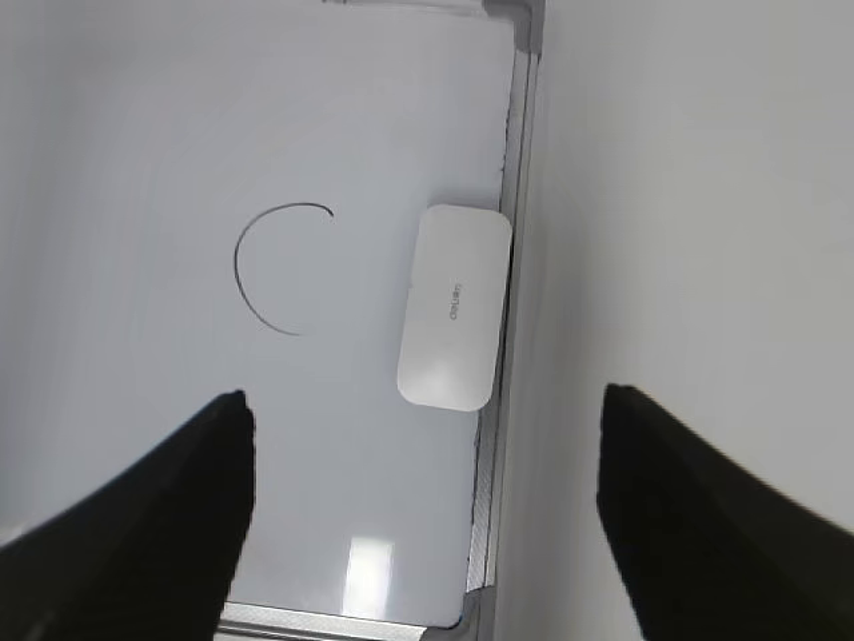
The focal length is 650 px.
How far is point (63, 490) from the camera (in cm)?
40.8
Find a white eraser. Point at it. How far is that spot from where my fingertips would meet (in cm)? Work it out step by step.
Where the fingertips would meet: pixel (423, 433), depth ≈ 12.1 cm
White eraser: pixel (458, 286), depth ≈ 42.3 cm
Forward = object depth - fingertip depth = 42.3 - 12.1 = 30.2 cm
Right of the fingertips ≈ 1.9 cm
Down from the fingertips ≈ -3.2 cm
Straight-line distance = sqrt(forward^2 + right^2 + down^2) = sqrt(30.2^2 + 1.9^2 + (-3.2)^2) = 30.4 cm
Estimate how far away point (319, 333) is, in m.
0.42
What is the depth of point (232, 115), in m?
0.46
